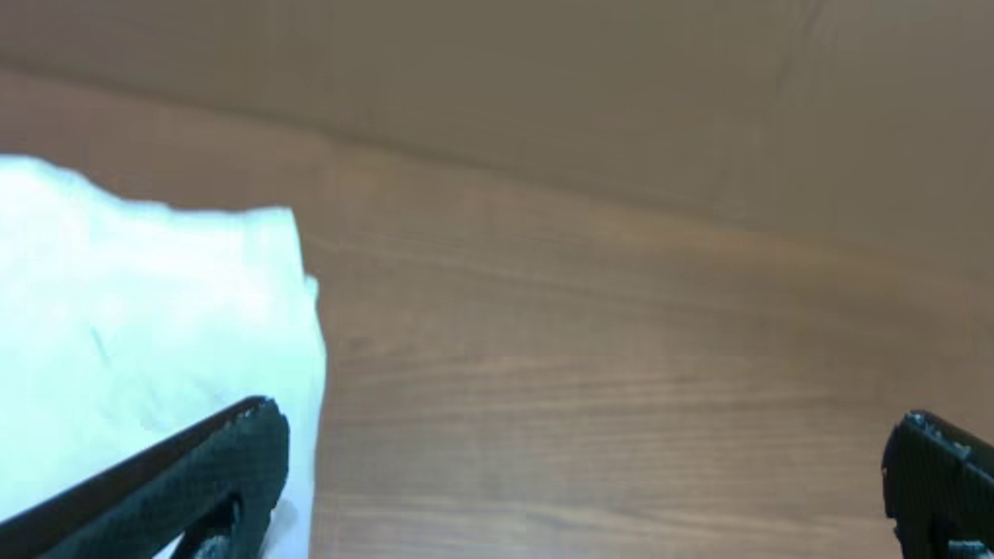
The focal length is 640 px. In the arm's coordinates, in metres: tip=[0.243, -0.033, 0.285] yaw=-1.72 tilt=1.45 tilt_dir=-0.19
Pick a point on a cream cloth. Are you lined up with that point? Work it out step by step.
Cream cloth: pixel (119, 326)
Spot straight below the gripper: below the image
Offset right in the image ≈ -0.173 m
Offset up in the image ≈ 0.170 m
Image right, in the arm's axes = (cos(yaw), sin(yaw)) = (cos(-1.72), sin(-1.72)) = (-0.149, -0.989)
Image up, in the arm's axes = (-sin(yaw), cos(yaw)) = (0.989, -0.149)
Move = offset right * image right + offset up * image up = -0.173 * (-0.149, -0.989) + 0.170 * (0.989, -0.149) = (0.194, 0.146) m
Goal = tip + move = (0.243, -0.033) + (0.194, 0.146) = (0.437, 0.113) m
Length of the move = sqrt(0.194^2 + 0.146^2) = 0.243 m
Lined up (within 0.02 m)? 0.243 >= 0.02, so no
